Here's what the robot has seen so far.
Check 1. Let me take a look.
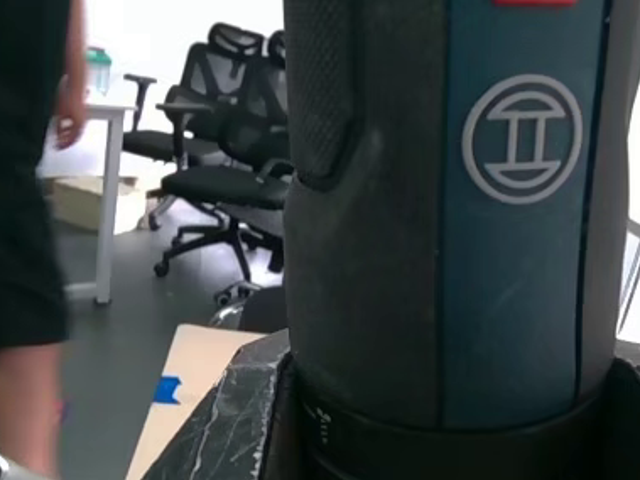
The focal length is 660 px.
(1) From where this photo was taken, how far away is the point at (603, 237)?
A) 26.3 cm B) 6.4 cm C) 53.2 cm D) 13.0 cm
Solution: B
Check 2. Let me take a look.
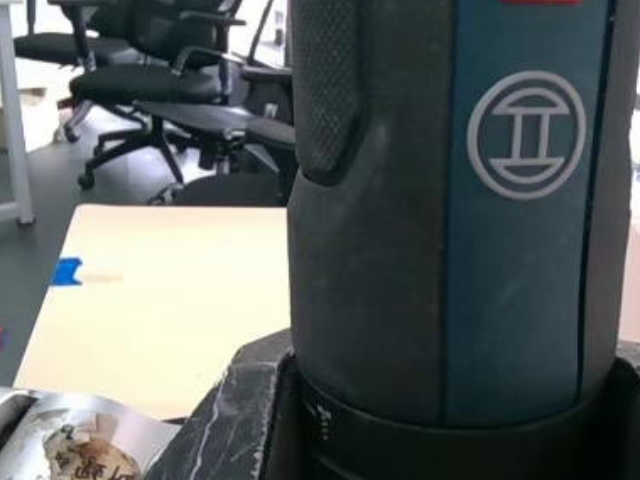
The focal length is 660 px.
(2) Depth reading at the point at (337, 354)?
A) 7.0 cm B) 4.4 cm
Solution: A
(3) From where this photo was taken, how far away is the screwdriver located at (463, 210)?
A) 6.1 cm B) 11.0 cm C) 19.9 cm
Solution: A
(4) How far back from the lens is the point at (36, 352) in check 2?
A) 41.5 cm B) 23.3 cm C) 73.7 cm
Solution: A
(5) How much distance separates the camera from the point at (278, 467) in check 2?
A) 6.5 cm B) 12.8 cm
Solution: A
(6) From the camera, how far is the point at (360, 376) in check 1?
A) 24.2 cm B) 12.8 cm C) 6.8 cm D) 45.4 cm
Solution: C
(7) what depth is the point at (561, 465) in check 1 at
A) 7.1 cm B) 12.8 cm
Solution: A
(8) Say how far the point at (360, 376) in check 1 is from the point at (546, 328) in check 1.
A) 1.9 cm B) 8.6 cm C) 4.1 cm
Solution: A
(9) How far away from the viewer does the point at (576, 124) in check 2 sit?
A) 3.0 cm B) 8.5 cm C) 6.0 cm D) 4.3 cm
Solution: C
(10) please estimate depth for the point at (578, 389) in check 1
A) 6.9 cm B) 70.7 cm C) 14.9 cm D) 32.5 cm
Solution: A
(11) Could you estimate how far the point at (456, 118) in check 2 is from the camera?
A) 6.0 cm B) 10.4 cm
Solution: A
